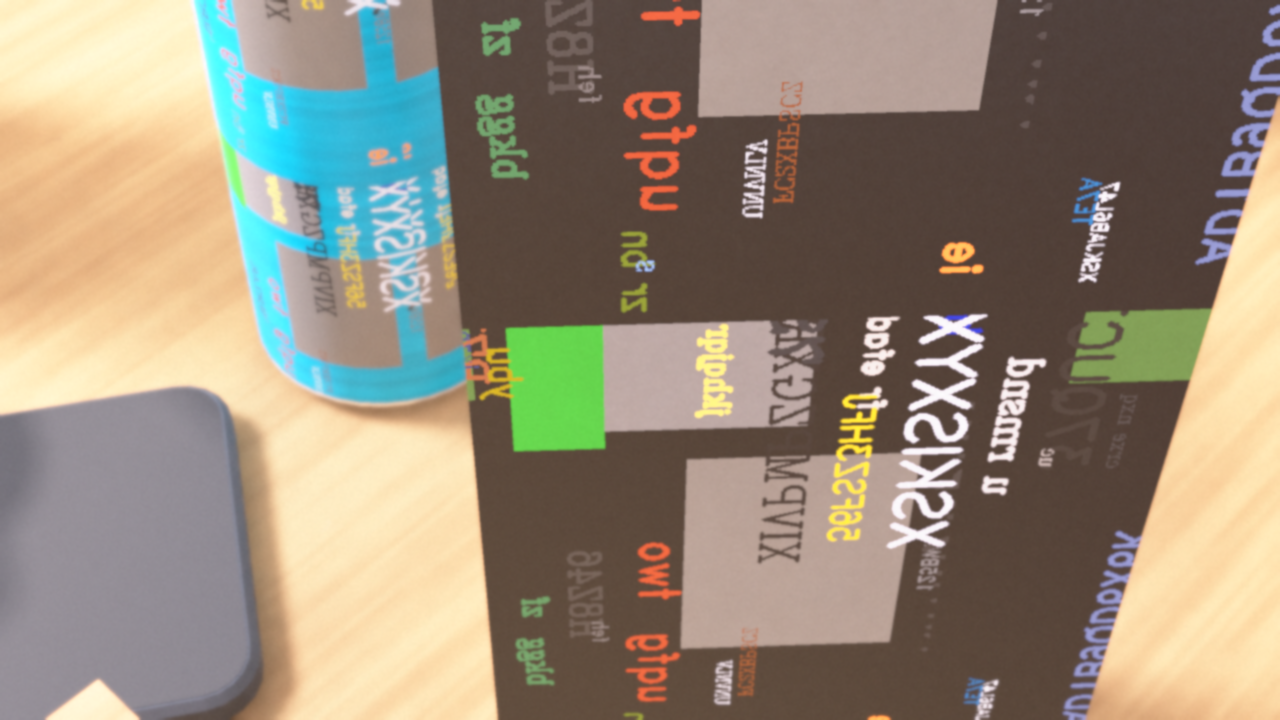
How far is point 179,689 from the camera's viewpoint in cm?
35.2

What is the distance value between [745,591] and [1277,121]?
276 millimetres

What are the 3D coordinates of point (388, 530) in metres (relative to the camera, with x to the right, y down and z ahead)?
(-0.047, 0.032, 0.385)

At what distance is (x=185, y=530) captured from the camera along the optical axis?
37.5 cm

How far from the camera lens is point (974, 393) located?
0.210m

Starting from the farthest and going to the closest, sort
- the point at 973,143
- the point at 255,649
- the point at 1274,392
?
the point at 1274,392, the point at 255,649, the point at 973,143

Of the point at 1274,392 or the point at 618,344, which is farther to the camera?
the point at 1274,392

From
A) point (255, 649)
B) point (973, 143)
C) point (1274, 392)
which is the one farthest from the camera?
point (1274, 392)

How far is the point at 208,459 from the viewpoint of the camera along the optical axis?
0.386 metres

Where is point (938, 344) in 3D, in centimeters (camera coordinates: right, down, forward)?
(3.0, -0.2, 20.4)

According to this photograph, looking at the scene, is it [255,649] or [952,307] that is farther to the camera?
[255,649]

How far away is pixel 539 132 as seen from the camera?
18.1cm

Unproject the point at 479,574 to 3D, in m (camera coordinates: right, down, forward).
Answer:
(-0.030, 0.040, 0.379)

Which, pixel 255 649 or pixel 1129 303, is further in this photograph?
pixel 255 649

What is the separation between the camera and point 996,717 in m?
0.257

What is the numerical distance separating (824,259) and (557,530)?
4.9 cm

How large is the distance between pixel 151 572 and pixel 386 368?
0.193 ft

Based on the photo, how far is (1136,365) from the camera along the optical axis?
20.8cm

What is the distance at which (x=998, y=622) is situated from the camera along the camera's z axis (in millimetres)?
241

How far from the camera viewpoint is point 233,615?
1.190 feet

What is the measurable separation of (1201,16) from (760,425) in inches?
2.49

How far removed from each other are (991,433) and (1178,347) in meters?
0.021

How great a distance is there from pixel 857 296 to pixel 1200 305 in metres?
0.034
